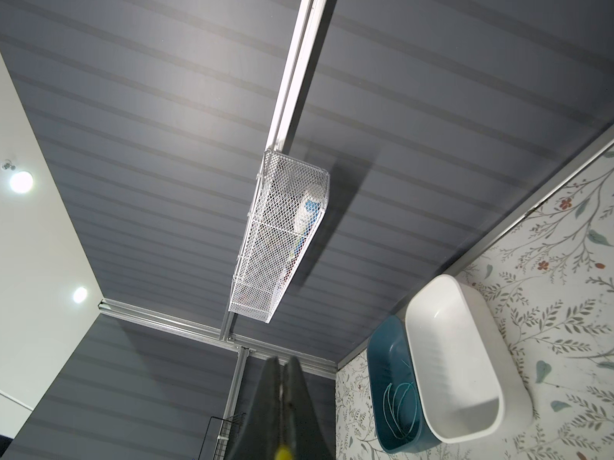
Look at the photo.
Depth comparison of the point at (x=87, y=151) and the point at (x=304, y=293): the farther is the point at (x=304, y=293).
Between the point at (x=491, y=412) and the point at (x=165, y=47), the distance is 734 millimeters.
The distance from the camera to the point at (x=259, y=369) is 989 millimeters.
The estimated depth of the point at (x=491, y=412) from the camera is 445 millimeters.
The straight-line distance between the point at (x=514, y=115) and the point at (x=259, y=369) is 1006 millimeters.
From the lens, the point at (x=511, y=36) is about 354 millimeters away.
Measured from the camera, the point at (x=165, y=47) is 366 millimeters away.
